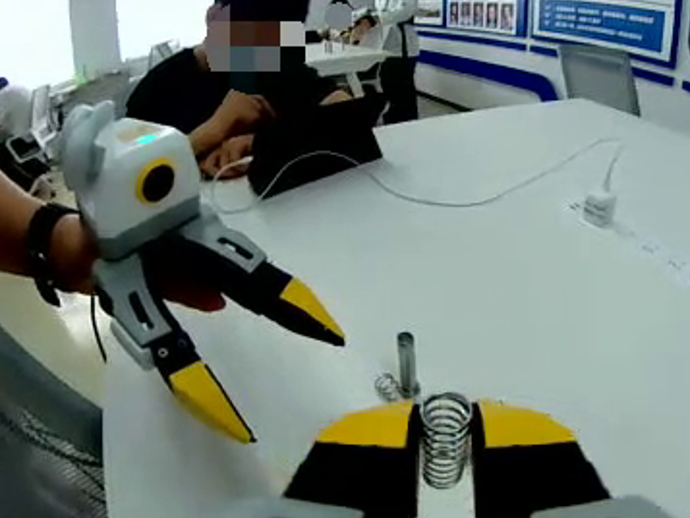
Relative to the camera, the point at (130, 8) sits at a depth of 327 cm.
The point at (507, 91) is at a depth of 287 cm.
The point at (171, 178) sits 22 cm from the camera.
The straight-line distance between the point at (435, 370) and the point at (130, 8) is 464 cm.
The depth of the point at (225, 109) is 66 cm.
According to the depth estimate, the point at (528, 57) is 250 cm from the camera.
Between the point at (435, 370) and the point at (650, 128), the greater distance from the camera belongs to the point at (650, 128).
